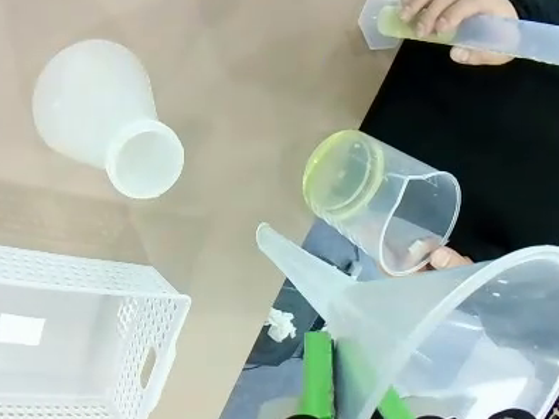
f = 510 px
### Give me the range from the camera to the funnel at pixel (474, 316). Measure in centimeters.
16.5 cm

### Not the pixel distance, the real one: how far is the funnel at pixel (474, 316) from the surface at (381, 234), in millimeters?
257 mm

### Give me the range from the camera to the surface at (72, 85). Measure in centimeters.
34.5 cm

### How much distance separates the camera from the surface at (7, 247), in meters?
0.427 m

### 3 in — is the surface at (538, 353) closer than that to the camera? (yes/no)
no

